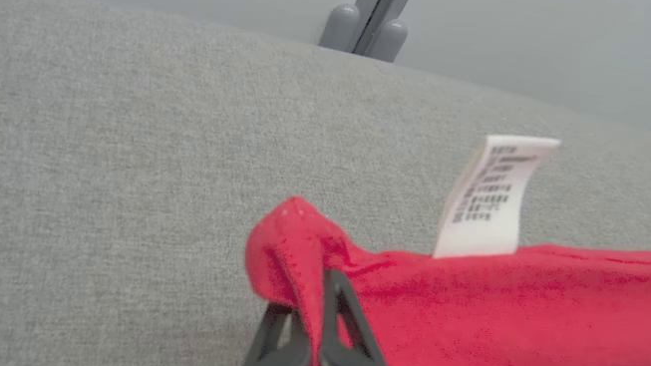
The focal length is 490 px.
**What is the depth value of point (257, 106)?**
In this image, the depth of point (257, 106) is roughly 10.5 inches.

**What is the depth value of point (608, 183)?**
In this image, the depth of point (608, 183) is roughly 13.9 inches.

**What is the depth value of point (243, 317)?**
In this image, the depth of point (243, 317) is roughly 6.9 inches.

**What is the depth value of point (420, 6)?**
In this image, the depth of point (420, 6) is roughly 27.3 inches.

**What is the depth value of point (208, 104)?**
In this image, the depth of point (208, 104) is roughly 9.9 inches.

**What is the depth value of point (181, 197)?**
In this image, the depth of point (181, 197) is roughly 8.0 inches.

